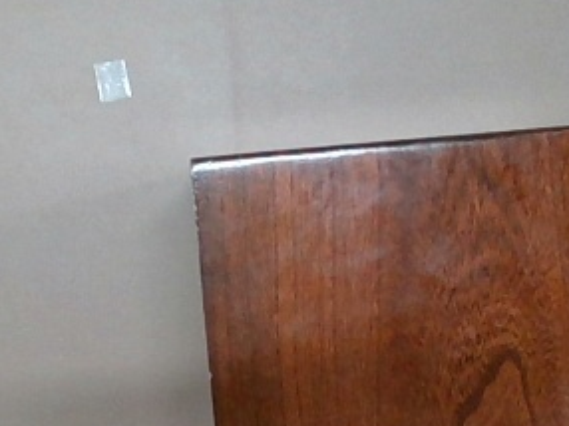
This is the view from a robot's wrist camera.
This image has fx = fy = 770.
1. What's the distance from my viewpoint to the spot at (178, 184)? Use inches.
23.6 in.
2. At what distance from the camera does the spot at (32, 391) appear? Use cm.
59.2 cm.
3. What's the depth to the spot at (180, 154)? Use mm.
600 mm.
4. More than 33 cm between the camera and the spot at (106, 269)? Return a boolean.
True
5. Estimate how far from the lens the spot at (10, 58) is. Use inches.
23.0 in.
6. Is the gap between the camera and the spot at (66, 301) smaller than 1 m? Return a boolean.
True
